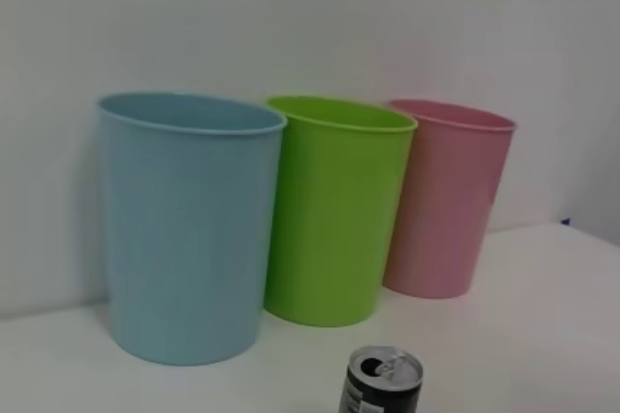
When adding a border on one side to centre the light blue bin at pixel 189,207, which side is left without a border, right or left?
right

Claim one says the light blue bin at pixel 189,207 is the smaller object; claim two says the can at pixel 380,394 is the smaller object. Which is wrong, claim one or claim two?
claim one

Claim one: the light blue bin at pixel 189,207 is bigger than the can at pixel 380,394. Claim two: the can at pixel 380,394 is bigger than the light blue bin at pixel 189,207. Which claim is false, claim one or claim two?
claim two

